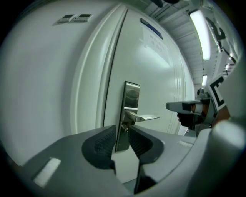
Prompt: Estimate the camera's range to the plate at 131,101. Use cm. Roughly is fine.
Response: About 22 cm

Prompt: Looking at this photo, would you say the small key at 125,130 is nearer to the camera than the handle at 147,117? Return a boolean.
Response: False

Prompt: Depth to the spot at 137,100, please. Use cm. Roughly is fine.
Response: About 23 cm

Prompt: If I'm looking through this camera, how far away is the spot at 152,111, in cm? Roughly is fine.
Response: About 29 cm

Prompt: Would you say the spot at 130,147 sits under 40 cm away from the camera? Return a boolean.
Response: True

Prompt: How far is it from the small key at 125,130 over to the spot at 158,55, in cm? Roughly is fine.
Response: About 48 cm

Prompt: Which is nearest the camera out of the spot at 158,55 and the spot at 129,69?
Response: The spot at 129,69

